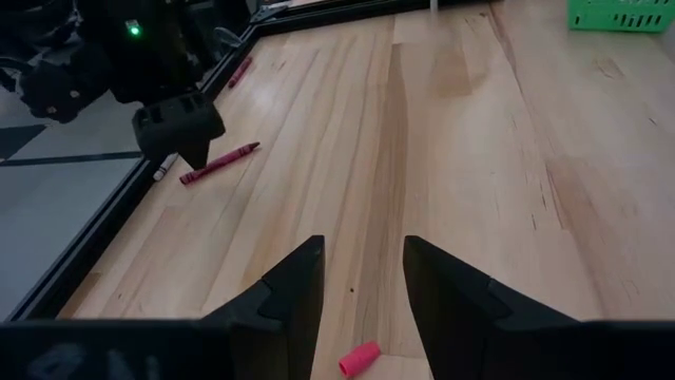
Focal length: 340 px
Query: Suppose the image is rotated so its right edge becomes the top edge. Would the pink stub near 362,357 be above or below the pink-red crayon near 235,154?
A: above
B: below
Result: A
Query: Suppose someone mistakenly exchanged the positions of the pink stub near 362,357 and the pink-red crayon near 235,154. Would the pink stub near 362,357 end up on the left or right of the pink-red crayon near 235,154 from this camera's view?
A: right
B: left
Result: B
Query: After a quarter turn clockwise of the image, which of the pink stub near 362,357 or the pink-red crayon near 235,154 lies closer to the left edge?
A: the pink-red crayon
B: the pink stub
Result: B
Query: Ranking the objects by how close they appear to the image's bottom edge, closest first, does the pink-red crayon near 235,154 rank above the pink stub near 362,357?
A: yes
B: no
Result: B
